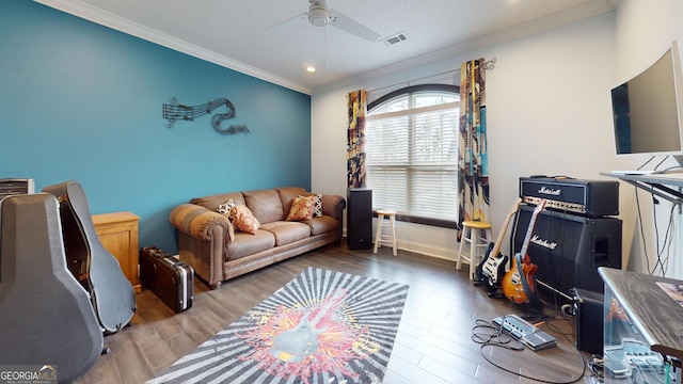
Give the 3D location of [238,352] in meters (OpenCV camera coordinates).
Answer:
(-0.69, 1.07, 1.69)

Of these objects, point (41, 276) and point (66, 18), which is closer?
point (41, 276)

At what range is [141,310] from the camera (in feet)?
7.19

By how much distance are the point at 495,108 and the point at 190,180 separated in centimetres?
394

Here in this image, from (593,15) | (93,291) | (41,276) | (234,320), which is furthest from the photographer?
(593,15)

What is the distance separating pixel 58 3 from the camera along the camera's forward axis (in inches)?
90.0

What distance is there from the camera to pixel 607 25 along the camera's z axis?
7.87 feet

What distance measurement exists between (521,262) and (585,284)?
0.42 m

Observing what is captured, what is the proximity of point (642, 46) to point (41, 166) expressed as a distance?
5.02 m

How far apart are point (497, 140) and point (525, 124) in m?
0.31

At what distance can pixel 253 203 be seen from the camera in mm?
3701

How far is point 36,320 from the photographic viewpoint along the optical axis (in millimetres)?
1256

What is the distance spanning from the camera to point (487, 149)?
310cm

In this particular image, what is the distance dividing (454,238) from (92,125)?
4348mm

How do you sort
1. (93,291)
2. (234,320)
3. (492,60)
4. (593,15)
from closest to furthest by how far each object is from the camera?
(93,291) → (234,320) → (593,15) → (492,60)

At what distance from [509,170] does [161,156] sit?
4.13 metres

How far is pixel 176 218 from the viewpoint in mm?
2883

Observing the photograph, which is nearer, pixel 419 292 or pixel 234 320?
pixel 234 320

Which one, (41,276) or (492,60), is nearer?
(41,276)

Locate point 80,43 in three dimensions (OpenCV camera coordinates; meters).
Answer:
(-2.51, -1.43, 2.44)

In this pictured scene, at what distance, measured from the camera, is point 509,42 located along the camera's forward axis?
9.62 feet

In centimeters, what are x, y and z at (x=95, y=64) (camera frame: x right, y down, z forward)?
(-246, -128, 254)

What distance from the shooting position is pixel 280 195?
13.6ft
